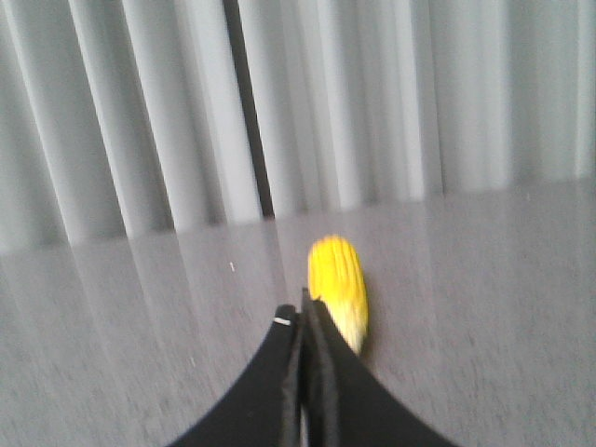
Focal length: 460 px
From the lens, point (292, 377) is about 3.1 in away.
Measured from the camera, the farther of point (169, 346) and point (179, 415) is point (169, 346).
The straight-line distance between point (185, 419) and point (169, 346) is 4.2 in.
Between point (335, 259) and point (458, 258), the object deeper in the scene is point (458, 258).
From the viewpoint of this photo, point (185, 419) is 12.3 in away.
